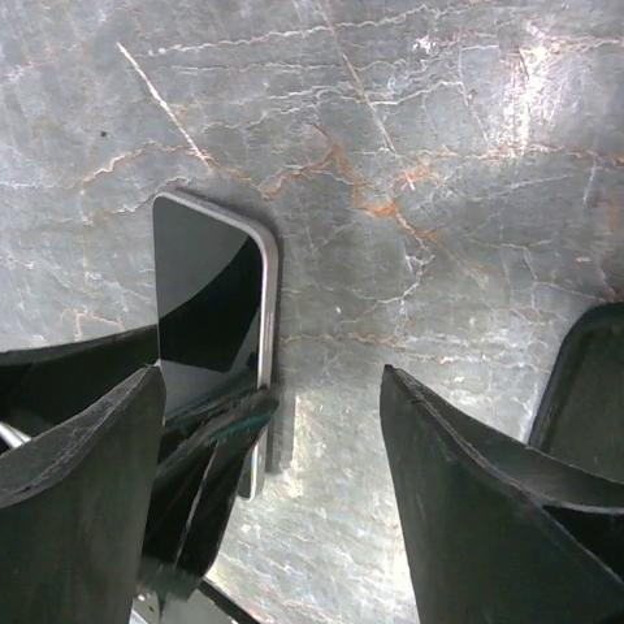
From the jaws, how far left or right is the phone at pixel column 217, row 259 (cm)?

left by 2.3

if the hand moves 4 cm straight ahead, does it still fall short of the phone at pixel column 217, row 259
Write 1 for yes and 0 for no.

1

